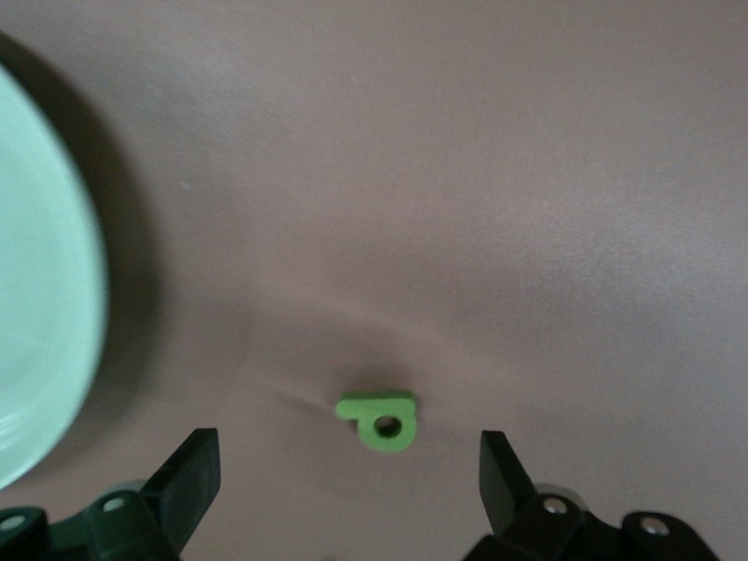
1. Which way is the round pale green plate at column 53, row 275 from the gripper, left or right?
left
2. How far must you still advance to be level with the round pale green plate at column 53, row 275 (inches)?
0.7
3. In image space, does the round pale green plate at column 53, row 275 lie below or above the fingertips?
above
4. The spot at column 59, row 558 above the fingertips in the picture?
no
